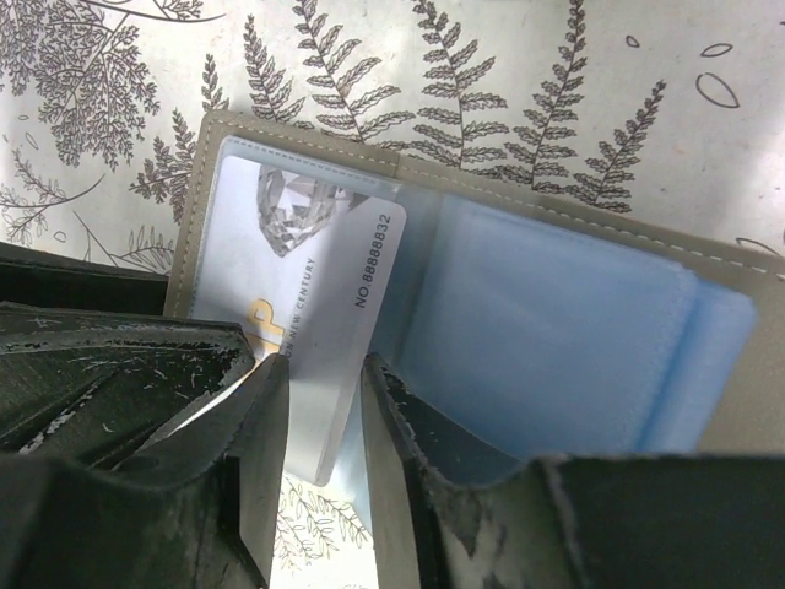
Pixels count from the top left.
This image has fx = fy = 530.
1. If the wallet were slid straight toward the part-sleeved credit card at (301, 238), would it move right or left across the image?
left
2. If a scanner read this picture from top to bottom, which of the wallet or the part-sleeved credit card at (301, 238) would get scanned first?
the part-sleeved credit card
3. Calling sorted(objects, key=lambda o: o.y) on pixel coordinates with y pointing down, which is first, the wallet or the part-sleeved credit card at (301, 238)?
the part-sleeved credit card
4. To tow the part-sleeved credit card at (301, 238) farther from the wallet, which way should the robot drag it, right or left?
left
5. If this image were split down the middle into two tiles, which tile would hold the part of the grey card holder at (778, 414), left or right?
right
